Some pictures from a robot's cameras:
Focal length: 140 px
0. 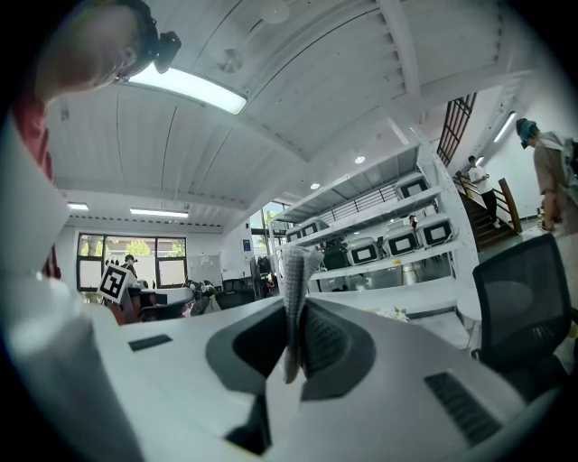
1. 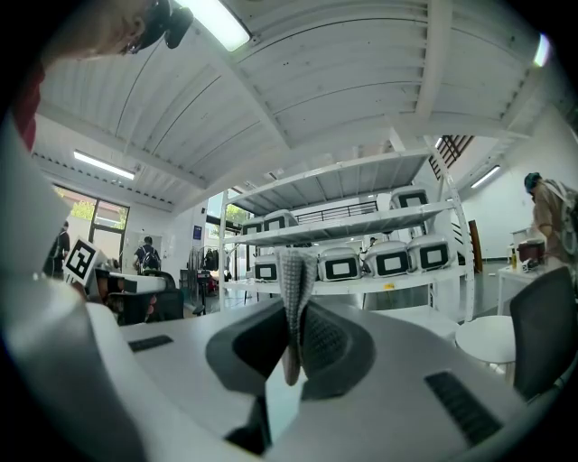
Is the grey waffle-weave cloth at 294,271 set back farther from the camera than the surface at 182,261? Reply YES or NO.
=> NO
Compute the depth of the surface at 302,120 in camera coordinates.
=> 1.48 metres
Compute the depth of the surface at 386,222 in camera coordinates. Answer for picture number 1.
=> 0.95 metres
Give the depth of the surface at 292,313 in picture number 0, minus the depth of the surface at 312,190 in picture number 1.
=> -1.23 metres
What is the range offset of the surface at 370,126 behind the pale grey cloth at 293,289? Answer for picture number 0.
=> 1.37 metres
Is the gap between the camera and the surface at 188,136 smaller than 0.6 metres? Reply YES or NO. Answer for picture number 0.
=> NO
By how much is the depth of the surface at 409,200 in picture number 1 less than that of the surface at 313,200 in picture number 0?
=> 0.76 metres
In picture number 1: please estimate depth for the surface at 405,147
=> 1.12 metres
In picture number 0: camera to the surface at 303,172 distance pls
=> 2.26 metres
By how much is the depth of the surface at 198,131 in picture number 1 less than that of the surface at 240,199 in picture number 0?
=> 1.79 metres
